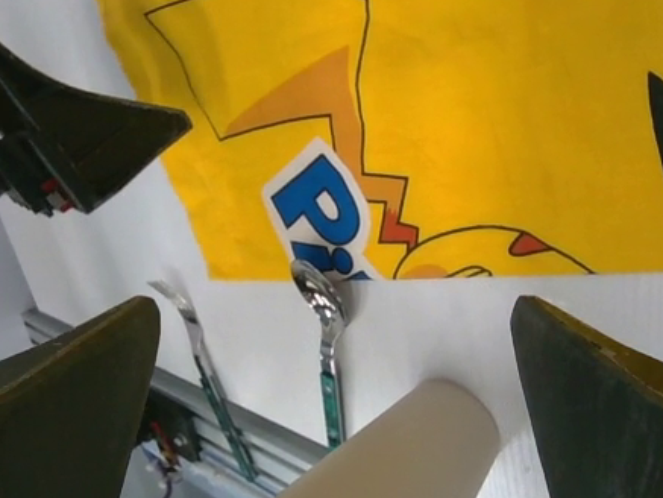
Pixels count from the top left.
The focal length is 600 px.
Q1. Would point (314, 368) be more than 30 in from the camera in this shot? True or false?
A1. false

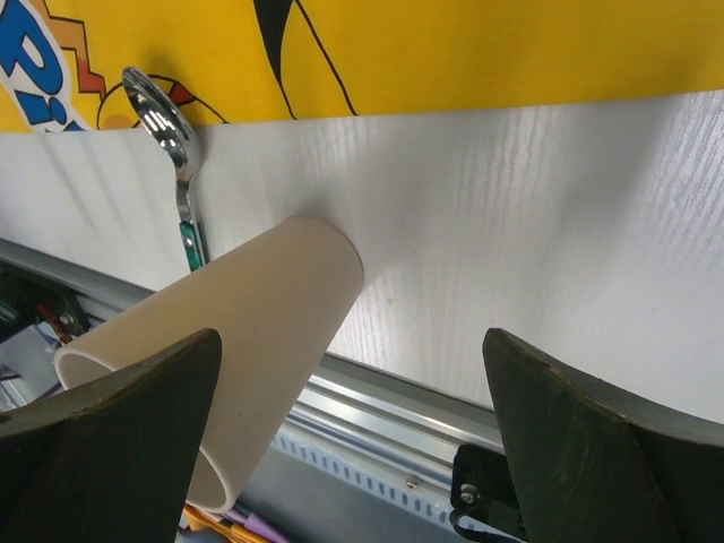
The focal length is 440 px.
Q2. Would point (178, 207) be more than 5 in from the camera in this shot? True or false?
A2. true

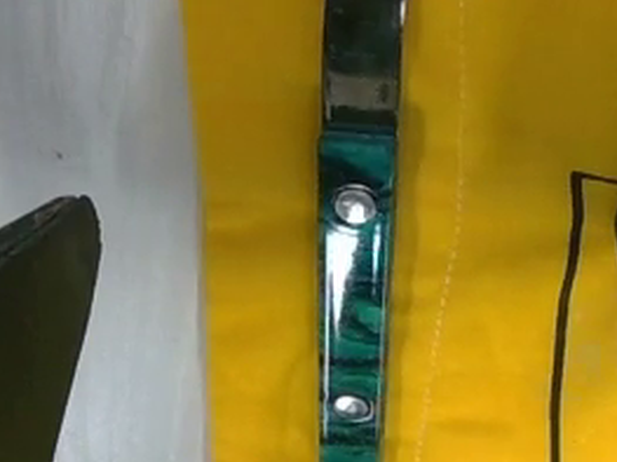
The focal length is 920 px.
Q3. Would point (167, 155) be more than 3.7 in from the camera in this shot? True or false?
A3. true

